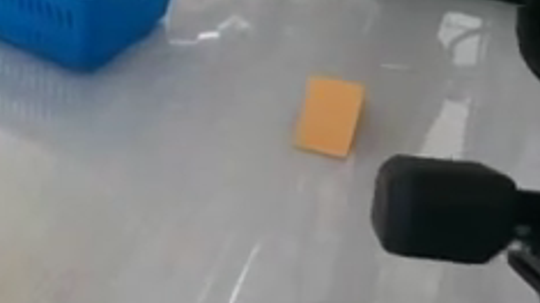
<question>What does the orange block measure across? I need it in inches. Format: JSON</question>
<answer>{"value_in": 1.3}</answer>
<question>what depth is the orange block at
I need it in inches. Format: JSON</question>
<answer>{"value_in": 16.1}</answer>
